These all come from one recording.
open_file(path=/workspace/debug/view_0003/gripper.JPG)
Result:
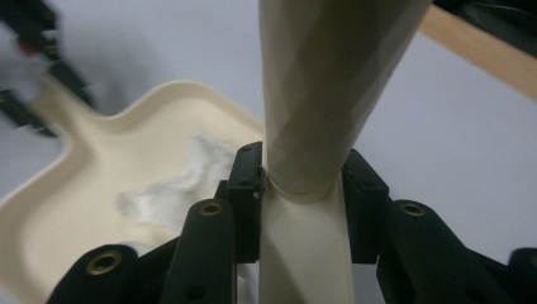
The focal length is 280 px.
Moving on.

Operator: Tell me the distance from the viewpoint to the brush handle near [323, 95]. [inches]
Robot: 1.8 in
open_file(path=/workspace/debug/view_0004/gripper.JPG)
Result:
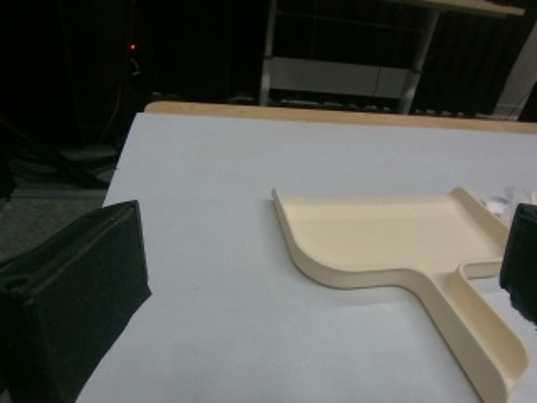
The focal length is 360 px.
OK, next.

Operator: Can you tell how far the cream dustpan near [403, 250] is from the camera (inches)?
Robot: 10.2 in
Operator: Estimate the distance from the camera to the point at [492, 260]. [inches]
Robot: 9.3 in
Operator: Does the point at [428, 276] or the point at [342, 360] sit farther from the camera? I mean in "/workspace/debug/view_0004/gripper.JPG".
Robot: the point at [428, 276]
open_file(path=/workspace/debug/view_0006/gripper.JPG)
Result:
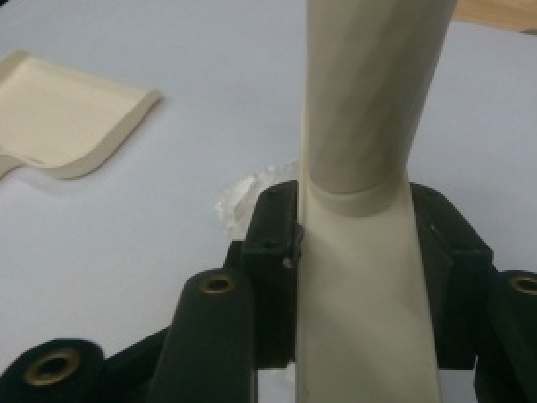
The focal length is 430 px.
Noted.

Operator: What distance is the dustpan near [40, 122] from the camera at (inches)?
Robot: 14.5 in
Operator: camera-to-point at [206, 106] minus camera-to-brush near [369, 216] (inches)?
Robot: 9.9 in
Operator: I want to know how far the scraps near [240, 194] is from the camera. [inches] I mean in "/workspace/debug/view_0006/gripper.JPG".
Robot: 10.6 in
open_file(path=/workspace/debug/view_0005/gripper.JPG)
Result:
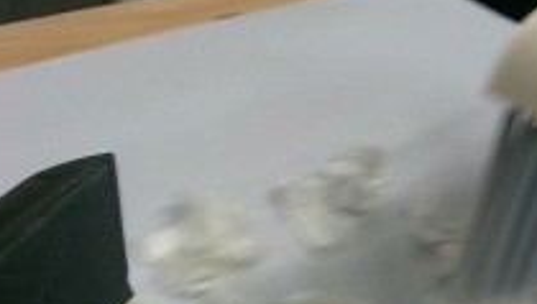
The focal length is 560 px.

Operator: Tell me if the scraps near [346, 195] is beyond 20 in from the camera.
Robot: no
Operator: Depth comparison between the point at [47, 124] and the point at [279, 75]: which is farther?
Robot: the point at [279, 75]
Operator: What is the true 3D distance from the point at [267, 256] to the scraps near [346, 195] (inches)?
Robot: 2.7 in
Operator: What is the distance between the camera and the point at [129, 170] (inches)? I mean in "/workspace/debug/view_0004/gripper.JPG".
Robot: 12.4 in
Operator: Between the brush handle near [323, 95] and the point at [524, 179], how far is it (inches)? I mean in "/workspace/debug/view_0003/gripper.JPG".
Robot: 9.5 in
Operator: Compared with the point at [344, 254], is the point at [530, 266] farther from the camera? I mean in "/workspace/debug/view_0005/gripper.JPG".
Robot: no
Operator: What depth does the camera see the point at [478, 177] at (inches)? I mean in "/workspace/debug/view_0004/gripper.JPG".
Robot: 14.8 in
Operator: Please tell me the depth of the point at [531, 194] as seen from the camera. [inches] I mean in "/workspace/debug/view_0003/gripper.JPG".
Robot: 7.8 in
